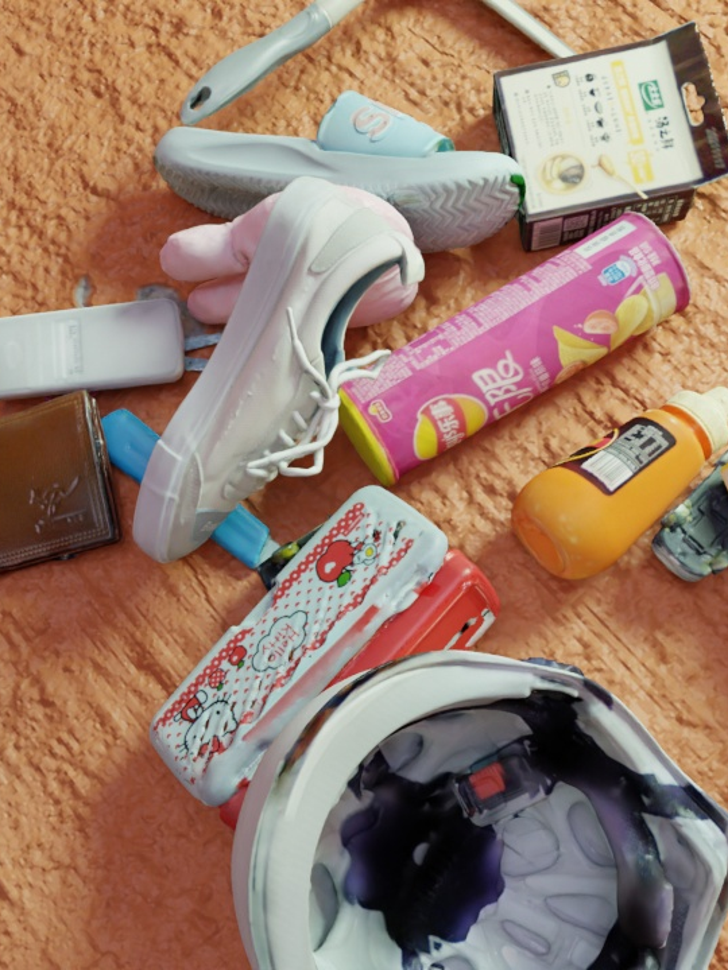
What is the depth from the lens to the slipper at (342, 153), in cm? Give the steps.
Edges: (161, 137), (522, 200)
True span parallel to the image plane: about 23.4 cm
Span in the image = sqrt((522 - 161)^2 + (200 - 137)^2) = 366 px
Focal length: about 1240 px
Depth = focal length * true span / span in the image = 1240 * 23.4 / 366 = 79.3 cm
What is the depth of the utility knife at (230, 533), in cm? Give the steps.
Edges: (101, 419), (268, 558)
True span parallel to the image plane: about 13.9 cm
Span in the image = sqrt((268 - 101)^2 + (558 - 419)^2) = 217 px
Depth = focal length * true span / span in the image = 1240 * 13.9 / 217 = 79.4 cm
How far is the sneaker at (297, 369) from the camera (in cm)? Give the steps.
Edges: (380, 200), (154, 558)
True span parallel to the image plane: about 24.2 cm
Span in the image = sqrt((380 - 154)^2 + (558 - 200)^2) = 423 px
Depth = focal length * true span / span in the image = 1240 * 24.2 / 423 = 70.9 cm
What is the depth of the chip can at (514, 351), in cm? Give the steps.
Edges: (352, 444), (674, 249)
True span parallel to the image plane: about 22.7 cm
Span in the image = sqrt((674 - 352)^2 + (444 - 249)^2) = 376 px
Depth = focal length * true span / span in the image = 1240 * 22.7 / 376 = 74.9 cm
